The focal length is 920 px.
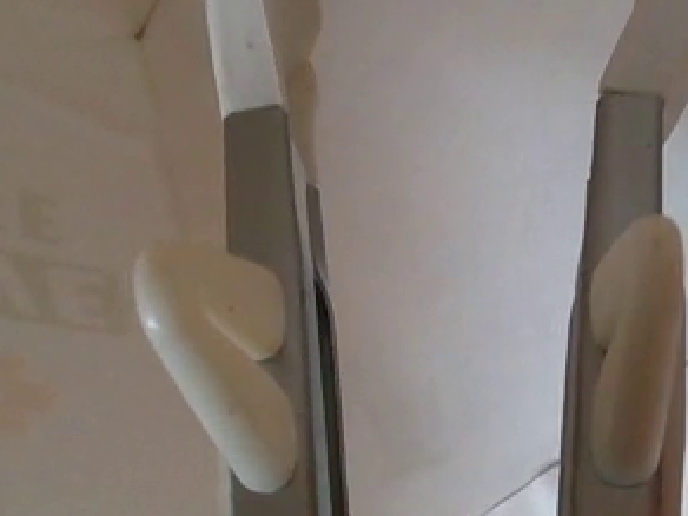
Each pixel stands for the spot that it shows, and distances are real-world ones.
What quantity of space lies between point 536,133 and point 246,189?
124 millimetres

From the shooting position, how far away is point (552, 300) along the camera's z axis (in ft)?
0.670

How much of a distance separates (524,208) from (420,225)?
0.108 ft

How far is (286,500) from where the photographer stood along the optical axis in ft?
0.264

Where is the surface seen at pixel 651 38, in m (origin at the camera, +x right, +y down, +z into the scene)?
(0.032, -0.023, 0.095)

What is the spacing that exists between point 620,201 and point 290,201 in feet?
0.108

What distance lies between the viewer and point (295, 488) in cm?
8.1

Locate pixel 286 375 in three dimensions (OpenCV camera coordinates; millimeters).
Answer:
(-5, 11, 85)

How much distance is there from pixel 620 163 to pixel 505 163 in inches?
5.00

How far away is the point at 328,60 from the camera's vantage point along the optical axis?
260mm

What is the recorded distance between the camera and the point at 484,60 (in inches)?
8.63

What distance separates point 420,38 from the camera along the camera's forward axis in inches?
9.22

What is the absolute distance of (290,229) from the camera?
9.4 cm

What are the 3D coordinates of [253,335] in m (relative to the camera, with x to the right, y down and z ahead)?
(-0.008, 0.007, 0.084)

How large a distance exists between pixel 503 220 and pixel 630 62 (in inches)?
4.79

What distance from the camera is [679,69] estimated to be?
0.310 ft

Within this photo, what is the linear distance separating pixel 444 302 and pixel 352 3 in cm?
8.5

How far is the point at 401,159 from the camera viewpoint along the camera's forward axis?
0.240 metres
